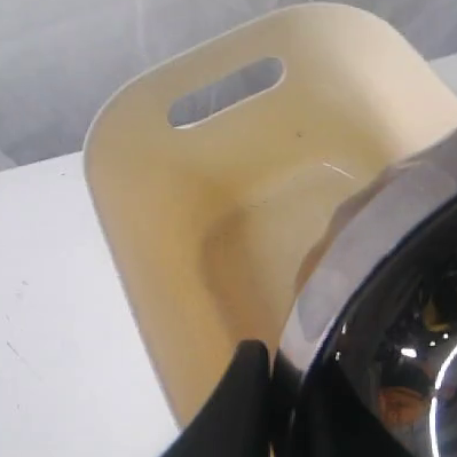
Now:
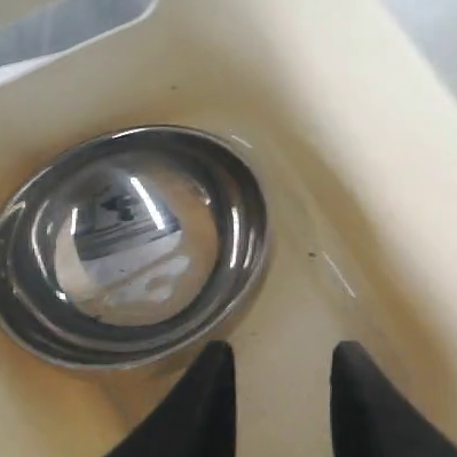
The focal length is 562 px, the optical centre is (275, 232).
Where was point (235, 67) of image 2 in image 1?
[341, 118]
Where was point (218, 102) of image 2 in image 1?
[330, 146]
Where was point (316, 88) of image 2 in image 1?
[396, 129]
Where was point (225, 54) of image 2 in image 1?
[334, 109]
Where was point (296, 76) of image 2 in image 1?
[382, 121]
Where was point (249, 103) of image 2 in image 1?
[352, 145]
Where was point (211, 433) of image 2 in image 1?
on the gripper
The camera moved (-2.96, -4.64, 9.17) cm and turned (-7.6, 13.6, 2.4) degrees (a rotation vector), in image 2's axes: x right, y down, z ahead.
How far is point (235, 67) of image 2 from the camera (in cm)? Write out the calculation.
Match in image 1: (341, 118)
Lens distortion: small
Corrected for the turn = (341, 118) rotated by (7.6, -13.6, -2.4) degrees = (200, 37)
Disparity in x = 200 − 235 = -35 px
Pixels from centre = 200 − 275 = -75 px
Depth = (focal length × move right − pixels from centre × move ahead) / disparity = (562 × (-2.96) − (-75) × 9.17) / (-35) = (-1663.52 − (-687.75)) / (-35) = -975.77 / (-35) = 27.9 cm
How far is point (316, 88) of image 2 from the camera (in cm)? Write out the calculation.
Match in image 1: (396, 129)
Lens distortion: small
Corrected for the turn = (396, 129) rotated by (7.6, -13.6, -2.4) degrees = (256, 50)
Disparity in x = 256 − 316 = -60 px
Pixels from centre = 256 − 275 = -19 px
Depth = (focal length × move right − pixels from centre × move ahead) / disparity = (562 × (-2.96) − (-19) × 9.17) / (-60) = (-1663.52 − (-174.23)) / (-60) = -1489.29 / (-60) = 24.8 cm
